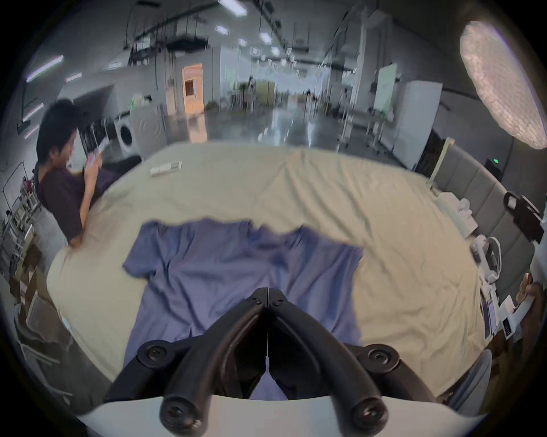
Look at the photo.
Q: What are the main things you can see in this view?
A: I can see a blue shirt, a large bed-like surface with a cream cover, a seated person holding something, a white front-loading washing machine, and a black gripper.
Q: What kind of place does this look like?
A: It looks like a large indoor workspace with a shiny floor and ceiling lights.
Q: Would you say the surface at [404, 244] or the surface at [342, 141] is farther from the camera?
A: surface at [342, 141]
Q: Need the closer of the surface at [289, 169] and the surface at [242, 84] to the camera.
A: surface at [289, 169]
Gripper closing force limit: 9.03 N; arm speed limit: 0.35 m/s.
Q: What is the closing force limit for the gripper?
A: The gripper's closing force limit is 9.03 N.
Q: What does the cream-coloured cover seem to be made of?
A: Fabric
Q: please estimate depth for the shirt near [236, 267]
Measure in m. No need to be exact. Leave out the unit.
A: 0.3
